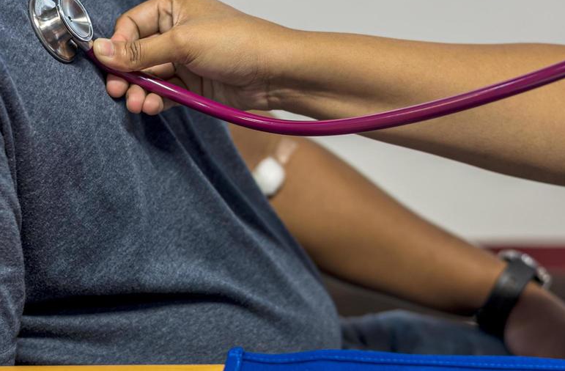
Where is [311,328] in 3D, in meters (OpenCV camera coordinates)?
(0.03, 0.16, 0.96)

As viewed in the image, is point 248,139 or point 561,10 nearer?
point 248,139

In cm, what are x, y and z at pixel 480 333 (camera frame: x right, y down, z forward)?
(26, 19, 115)

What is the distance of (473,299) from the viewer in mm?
1161

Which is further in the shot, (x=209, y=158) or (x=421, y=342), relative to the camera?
(x=421, y=342)

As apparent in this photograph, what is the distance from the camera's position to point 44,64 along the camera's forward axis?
723 mm

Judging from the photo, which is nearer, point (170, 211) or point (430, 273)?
point (170, 211)

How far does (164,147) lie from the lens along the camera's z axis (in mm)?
858

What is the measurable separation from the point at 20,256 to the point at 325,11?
4.10ft

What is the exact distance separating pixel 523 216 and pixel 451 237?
0.77 meters

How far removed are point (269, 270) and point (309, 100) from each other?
21 cm

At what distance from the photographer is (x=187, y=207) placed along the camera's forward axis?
0.88 metres

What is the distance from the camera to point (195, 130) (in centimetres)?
91

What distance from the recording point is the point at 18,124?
69 centimetres

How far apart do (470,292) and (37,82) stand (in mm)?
676

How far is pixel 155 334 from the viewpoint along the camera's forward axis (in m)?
0.83

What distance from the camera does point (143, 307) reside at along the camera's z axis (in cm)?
84

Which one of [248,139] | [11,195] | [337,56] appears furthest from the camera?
[248,139]

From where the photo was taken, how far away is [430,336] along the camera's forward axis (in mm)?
1105

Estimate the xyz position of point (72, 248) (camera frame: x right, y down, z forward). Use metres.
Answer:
(-0.19, 0.06, 0.76)

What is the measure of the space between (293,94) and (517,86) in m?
0.24

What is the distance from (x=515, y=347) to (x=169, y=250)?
504 millimetres

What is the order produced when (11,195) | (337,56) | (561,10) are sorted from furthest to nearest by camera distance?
(561,10) > (337,56) > (11,195)
